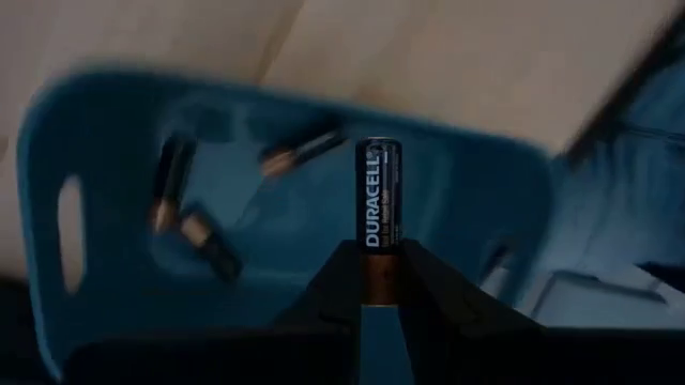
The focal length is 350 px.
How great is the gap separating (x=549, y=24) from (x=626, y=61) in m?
0.07

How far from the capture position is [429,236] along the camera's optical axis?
239 mm

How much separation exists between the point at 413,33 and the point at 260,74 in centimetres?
8.5

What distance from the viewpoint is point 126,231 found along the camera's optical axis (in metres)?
0.20

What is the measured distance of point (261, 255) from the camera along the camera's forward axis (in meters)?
0.22

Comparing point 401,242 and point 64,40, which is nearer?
point 401,242

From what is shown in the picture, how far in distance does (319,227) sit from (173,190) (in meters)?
0.09

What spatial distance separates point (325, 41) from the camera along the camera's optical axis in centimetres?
18.0

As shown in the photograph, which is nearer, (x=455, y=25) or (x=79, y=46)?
(x=79, y=46)

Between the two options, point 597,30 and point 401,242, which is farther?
point 597,30

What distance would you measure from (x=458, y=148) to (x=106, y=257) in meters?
0.22

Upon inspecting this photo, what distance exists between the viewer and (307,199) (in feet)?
0.69

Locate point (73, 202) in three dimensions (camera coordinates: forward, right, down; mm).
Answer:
(186, -147, 4)

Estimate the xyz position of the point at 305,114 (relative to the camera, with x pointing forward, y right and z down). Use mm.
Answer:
(193, -22, -45)

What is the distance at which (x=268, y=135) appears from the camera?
0.633ft

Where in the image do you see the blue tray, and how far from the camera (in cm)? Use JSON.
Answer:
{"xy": [107, 139], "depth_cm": 17.6}

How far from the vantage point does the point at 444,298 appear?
0.07m

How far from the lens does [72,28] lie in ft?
0.51
